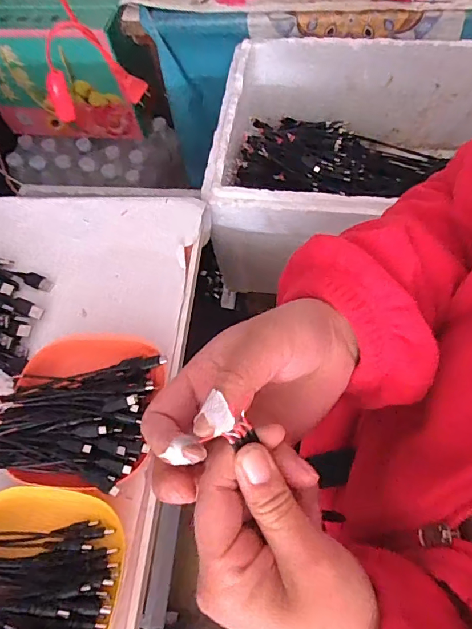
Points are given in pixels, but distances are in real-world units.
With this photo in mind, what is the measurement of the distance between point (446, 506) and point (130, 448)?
9.76 inches

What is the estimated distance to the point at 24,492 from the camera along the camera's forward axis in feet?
1.241

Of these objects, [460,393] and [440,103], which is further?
[440,103]

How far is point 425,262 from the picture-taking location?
29.0 cm

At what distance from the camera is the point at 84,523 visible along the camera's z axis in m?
0.377

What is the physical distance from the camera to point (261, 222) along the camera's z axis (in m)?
0.581

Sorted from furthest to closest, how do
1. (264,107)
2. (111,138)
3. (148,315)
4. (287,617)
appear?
(111,138)
(264,107)
(148,315)
(287,617)

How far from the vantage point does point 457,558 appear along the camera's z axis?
0.680 feet

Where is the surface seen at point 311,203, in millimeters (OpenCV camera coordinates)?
(96, -135, 548)

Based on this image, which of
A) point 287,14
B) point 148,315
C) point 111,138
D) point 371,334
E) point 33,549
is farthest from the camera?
point 111,138

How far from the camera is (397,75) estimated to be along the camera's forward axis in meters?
0.708

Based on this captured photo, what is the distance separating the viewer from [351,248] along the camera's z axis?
275 mm

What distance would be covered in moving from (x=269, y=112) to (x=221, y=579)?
0.767 metres

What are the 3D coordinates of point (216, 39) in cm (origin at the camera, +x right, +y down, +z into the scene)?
(-2.6, -43.0, 72.2)

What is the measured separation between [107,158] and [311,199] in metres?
0.638

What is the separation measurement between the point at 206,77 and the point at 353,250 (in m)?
0.640

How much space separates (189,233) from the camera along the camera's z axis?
51.7 centimetres

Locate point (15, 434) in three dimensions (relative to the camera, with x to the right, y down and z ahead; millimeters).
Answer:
(-180, 101, 384)

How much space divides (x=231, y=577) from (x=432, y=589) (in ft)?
0.360

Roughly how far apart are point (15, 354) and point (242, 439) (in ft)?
1.124

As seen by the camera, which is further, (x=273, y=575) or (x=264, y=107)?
(x=264, y=107)

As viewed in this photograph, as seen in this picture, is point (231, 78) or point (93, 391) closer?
point (93, 391)

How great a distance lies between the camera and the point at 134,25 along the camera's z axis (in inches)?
28.27
